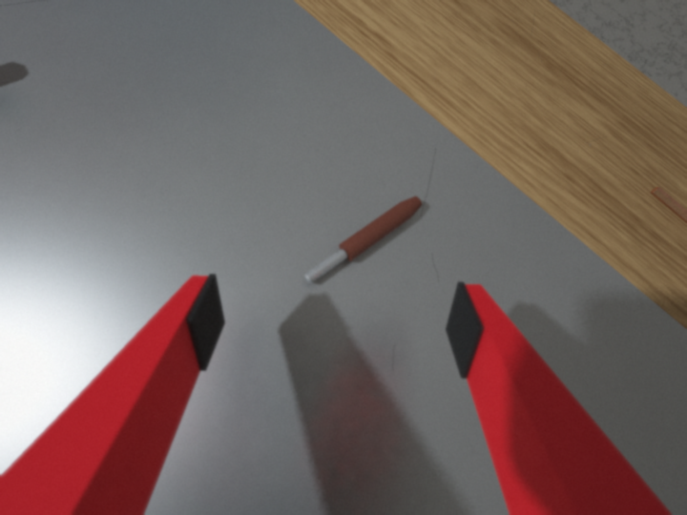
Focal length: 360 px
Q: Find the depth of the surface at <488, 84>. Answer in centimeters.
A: 18.3 cm
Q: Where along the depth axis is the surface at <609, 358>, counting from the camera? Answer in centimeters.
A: 14.7 cm
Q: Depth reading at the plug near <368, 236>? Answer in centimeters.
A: 13.7 cm
